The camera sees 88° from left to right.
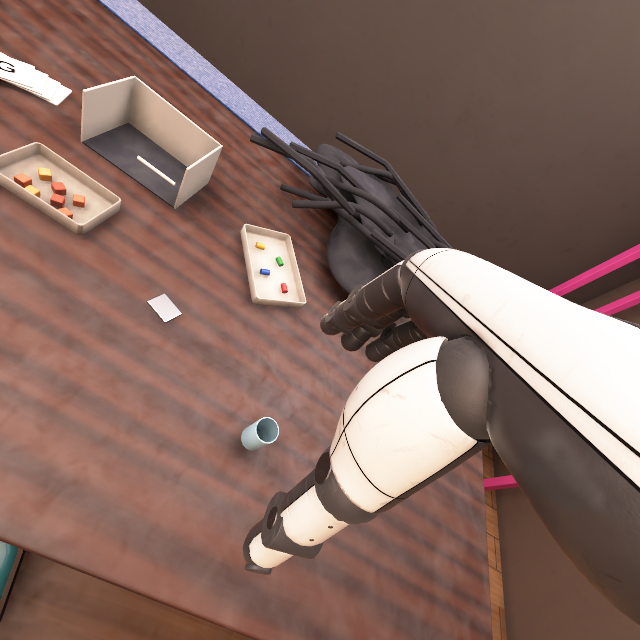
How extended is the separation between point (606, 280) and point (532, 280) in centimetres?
37.7

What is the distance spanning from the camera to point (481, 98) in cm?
152.5

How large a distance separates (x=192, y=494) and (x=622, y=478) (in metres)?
0.461

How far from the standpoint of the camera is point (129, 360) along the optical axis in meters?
0.452

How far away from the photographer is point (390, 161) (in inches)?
71.83

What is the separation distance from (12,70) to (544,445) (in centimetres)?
86.2

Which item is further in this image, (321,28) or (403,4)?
(321,28)

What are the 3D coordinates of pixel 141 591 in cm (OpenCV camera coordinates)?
(-19.1, 29.0, 35.1)

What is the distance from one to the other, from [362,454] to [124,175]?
67.8 centimetres

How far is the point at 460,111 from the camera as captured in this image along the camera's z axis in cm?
158.1

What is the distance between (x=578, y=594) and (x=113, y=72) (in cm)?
229.5

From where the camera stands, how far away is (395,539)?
1.791 ft

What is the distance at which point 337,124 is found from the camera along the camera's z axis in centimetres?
177.1

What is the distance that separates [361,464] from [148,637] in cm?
114.7

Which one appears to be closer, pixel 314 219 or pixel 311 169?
pixel 311 169

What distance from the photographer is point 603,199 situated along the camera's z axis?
166.4 cm

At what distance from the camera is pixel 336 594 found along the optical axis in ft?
1.495

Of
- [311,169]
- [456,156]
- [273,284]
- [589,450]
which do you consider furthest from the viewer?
[456,156]

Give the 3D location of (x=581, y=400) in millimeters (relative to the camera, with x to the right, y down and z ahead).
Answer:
(55, 17, 69)

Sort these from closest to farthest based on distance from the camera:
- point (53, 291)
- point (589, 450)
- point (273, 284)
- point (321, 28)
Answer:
point (589, 450) → point (53, 291) → point (273, 284) → point (321, 28)

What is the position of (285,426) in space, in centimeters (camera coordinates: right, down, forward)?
(-5.6, 17.3, 53.3)

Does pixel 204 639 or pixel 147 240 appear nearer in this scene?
pixel 147 240

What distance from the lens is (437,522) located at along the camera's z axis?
61.0 cm
